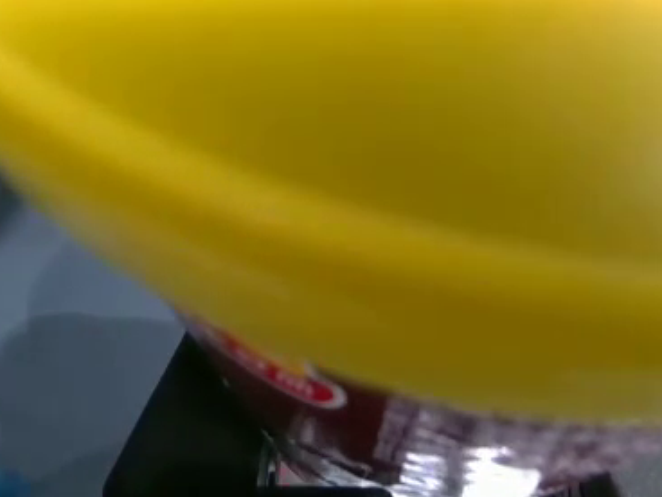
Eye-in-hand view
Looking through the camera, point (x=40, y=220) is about 12 inches away.
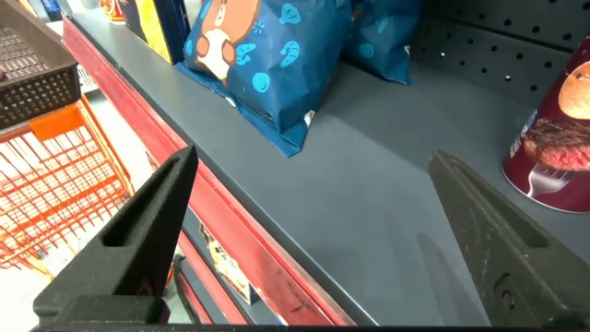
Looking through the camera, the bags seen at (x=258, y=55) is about 10 inches away.
